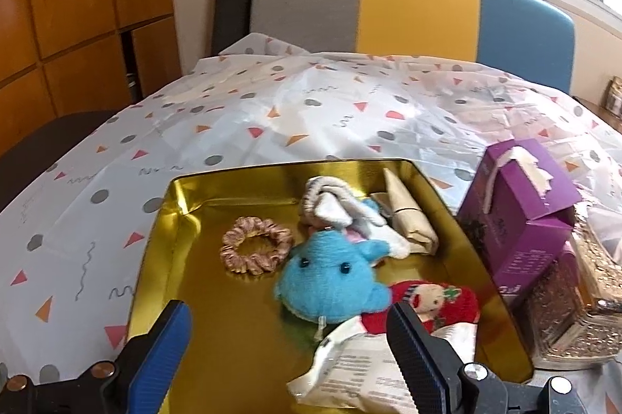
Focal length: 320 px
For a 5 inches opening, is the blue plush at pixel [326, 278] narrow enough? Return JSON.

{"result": true}

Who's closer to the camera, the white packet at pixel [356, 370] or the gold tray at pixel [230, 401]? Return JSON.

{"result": "white packet"}

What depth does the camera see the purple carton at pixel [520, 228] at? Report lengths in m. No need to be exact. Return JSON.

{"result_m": 0.19}

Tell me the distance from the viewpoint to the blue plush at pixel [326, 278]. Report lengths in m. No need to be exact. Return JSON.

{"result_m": 0.23}

